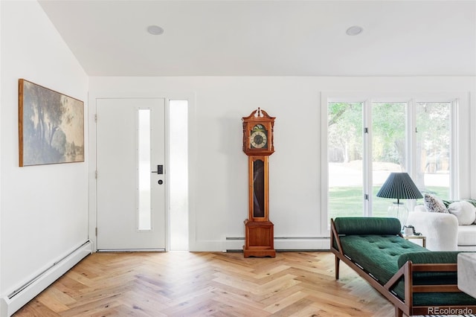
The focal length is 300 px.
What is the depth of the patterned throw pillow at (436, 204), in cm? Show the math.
Endpoints: (424, 193), (448, 212)
Actual size ≈ 34.1 cm
Apparent size = √((448 − 424)² + (212 − 193)²) = 31 px
Distance from the camera = focal length × actual size / apparent size = 300 × 34.1 / 31 = 330.0 cm
